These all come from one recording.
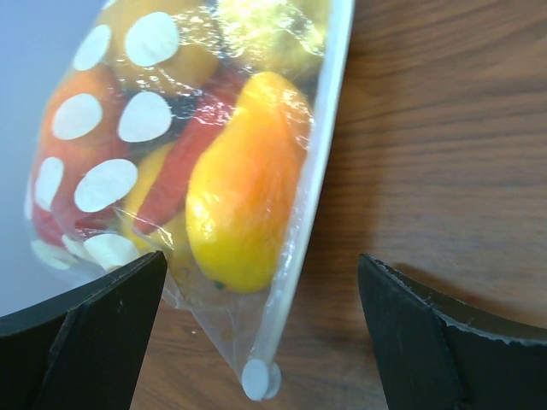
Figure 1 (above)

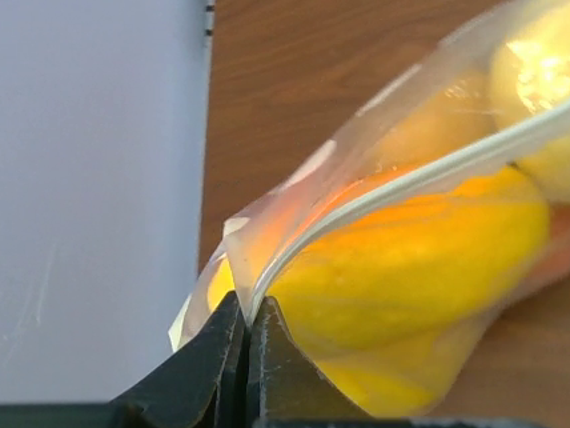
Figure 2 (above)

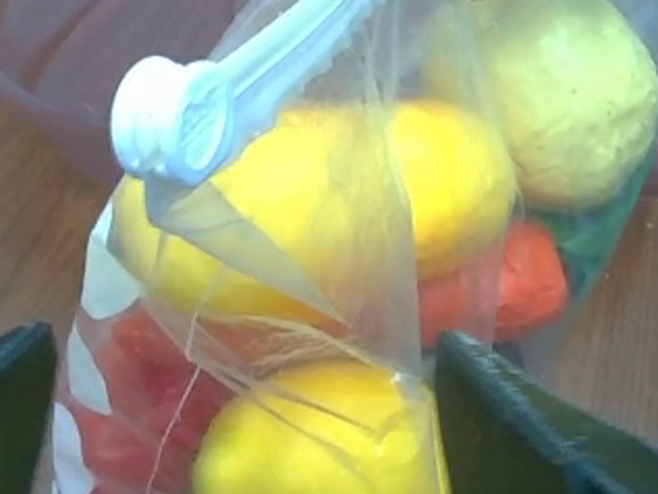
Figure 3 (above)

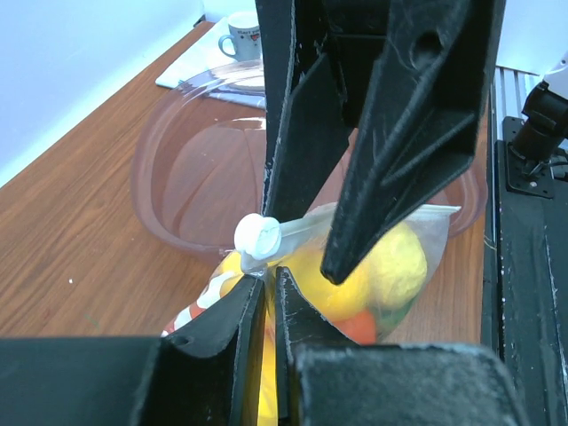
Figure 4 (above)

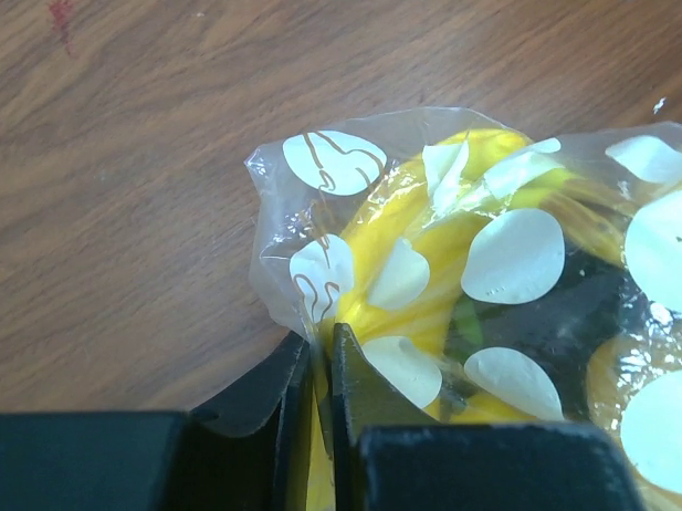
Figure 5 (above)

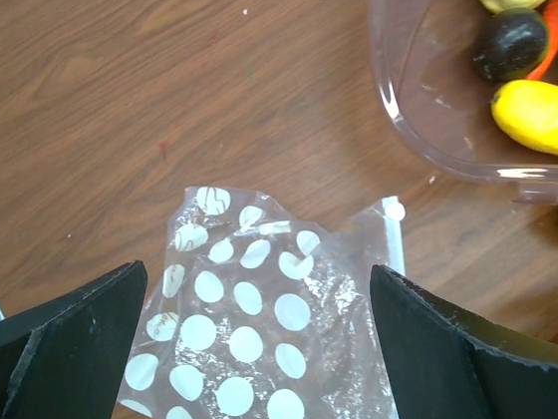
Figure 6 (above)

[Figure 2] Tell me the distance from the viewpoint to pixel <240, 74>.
About 48.1 cm.
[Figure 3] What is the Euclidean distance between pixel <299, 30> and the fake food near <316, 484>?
About 10.5 cm.
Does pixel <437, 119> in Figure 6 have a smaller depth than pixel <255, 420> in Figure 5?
No.
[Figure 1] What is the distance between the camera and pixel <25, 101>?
About 27.8 cm.
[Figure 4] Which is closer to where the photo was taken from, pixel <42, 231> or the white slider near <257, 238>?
The white slider near <257, 238>.
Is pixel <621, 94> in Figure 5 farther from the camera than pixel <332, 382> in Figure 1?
Yes.
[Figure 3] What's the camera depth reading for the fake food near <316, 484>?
About 19.2 cm.
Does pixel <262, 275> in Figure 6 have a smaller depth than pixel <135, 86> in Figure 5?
No.
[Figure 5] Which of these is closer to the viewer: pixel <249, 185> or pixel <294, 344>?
Pixel <294, 344>.
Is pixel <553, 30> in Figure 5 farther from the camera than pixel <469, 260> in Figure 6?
No.
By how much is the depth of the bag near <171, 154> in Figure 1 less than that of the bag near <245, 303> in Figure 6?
16.2 cm.
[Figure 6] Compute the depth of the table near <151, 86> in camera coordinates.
About 42.2 cm.
